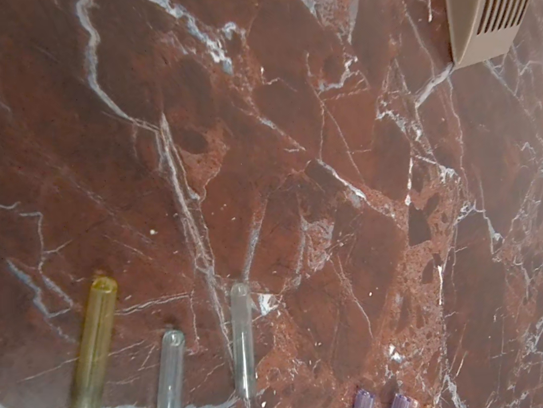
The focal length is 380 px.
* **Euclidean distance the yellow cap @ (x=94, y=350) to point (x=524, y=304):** 38.3 centimeters
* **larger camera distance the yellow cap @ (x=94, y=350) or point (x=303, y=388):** point (x=303, y=388)
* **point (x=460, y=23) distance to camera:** 26.4 centimeters
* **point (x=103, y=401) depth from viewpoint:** 13.6 centimeters
